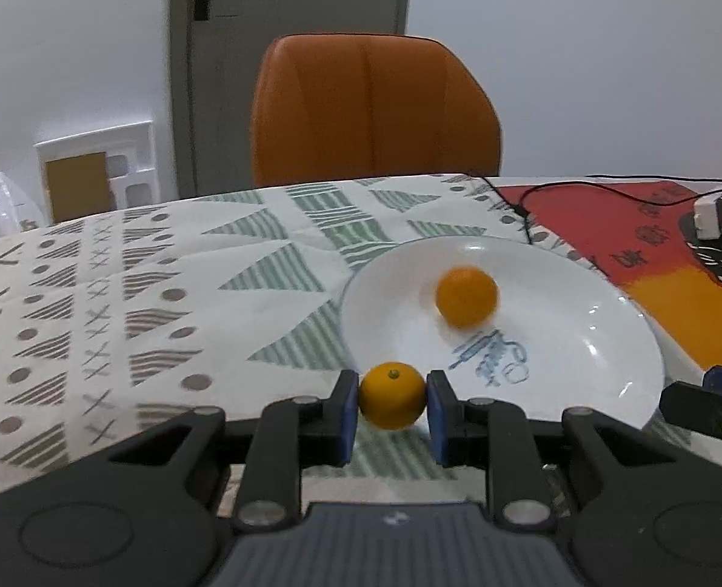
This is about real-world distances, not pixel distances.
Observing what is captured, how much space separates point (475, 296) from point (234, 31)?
1470mm

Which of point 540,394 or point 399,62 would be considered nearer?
point 540,394

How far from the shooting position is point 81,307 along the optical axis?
0.300 meters

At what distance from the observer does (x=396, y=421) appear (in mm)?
136

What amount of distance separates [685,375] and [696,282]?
0.199m

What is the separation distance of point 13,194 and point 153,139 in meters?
0.558

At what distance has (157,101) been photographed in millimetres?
1365

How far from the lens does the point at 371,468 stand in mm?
215

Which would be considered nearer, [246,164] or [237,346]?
[237,346]

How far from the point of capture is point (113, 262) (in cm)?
34.9

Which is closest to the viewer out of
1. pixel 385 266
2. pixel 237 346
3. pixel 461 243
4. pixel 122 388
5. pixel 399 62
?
pixel 122 388

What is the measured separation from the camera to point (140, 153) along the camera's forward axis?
56.00 inches

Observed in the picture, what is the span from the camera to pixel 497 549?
5.2cm

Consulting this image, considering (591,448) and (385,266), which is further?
(385,266)

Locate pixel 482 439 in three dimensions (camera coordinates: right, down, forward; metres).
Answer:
(0.027, 0.034, 0.097)

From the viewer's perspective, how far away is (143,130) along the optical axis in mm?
1383

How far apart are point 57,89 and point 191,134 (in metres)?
0.550

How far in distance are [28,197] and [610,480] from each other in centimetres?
170.9

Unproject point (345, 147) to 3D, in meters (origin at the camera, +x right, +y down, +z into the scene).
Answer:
(-0.028, -0.244, 0.731)

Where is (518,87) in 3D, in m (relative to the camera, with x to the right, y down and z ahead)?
(0.424, -0.562, 1.087)

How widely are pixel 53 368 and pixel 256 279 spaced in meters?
0.169

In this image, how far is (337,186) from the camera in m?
0.497

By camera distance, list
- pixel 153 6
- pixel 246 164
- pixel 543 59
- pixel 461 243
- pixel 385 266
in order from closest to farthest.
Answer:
1. pixel 385 266
2. pixel 461 243
3. pixel 543 59
4. pixel 153 6
5. pixel 246 164
